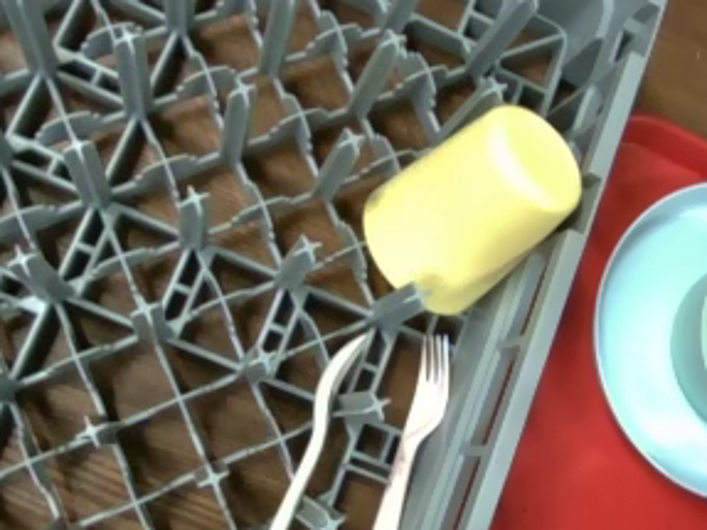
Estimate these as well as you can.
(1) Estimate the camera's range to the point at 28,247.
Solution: 0.401 metres.
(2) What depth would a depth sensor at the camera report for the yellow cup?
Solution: 0.356 metres.
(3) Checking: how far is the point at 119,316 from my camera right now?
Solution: 0.396 metres.
